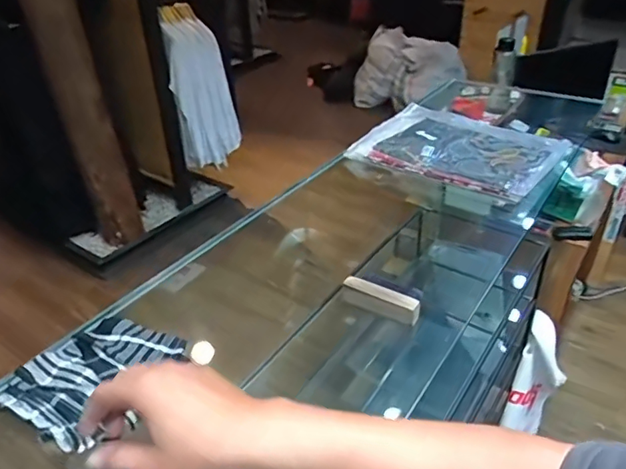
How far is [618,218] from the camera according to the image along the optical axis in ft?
8.308

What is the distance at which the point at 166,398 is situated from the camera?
40.2 centimetres

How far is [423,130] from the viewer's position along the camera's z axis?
3.509ft

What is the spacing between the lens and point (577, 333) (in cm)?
227.2

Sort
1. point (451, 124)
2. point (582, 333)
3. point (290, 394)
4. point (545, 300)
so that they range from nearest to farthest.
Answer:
point (451, 124)
point (545, 300)
point (290, 394)
point (582, 333)

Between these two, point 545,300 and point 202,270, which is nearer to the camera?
point 545,300

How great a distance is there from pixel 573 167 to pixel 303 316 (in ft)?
4.714

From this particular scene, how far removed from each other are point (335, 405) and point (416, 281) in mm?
509

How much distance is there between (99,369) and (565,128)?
210.7 centimetres

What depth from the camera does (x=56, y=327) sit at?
2.468 meters

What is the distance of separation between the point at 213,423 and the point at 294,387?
5.392ft

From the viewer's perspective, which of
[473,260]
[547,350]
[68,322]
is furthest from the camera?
[68,322]

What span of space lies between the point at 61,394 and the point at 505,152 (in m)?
0.841

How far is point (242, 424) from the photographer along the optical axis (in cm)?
39.4

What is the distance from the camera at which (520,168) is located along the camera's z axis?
0.938 m

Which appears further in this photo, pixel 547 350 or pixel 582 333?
pixel 582 333

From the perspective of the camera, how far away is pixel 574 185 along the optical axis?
58.58 inches

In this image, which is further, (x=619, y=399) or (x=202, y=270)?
(x=202, y=270)

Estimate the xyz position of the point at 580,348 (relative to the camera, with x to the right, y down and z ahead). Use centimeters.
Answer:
(115.2, 48.9, 219.5)

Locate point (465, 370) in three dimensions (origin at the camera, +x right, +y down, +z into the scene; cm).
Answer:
(52.9, 47.3, 177.1)

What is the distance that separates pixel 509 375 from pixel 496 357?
0.082 m

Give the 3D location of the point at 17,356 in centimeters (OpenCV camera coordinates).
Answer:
(-132.5, 54.5, 228.7)

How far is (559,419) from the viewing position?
197.7 centimetres
